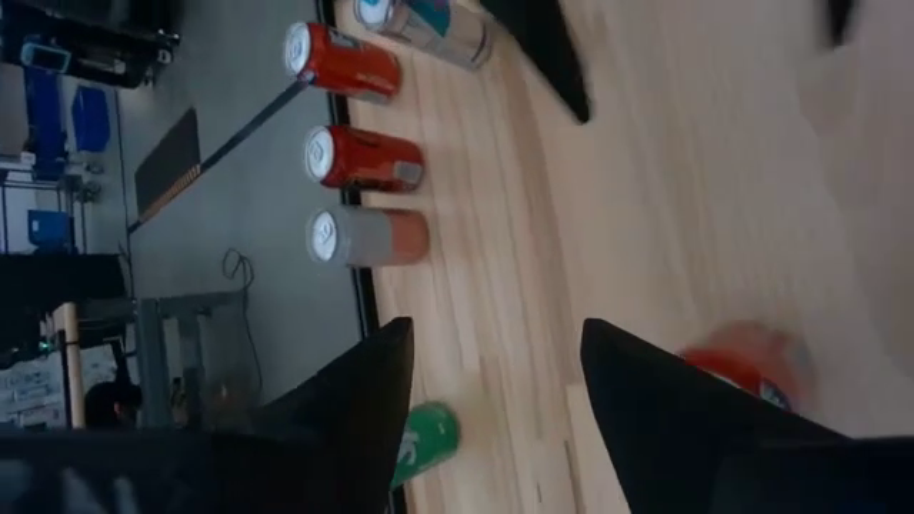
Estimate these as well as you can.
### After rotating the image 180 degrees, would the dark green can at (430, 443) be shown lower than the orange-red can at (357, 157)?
no

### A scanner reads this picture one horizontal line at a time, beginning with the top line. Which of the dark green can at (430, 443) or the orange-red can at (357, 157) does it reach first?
the orange-red can

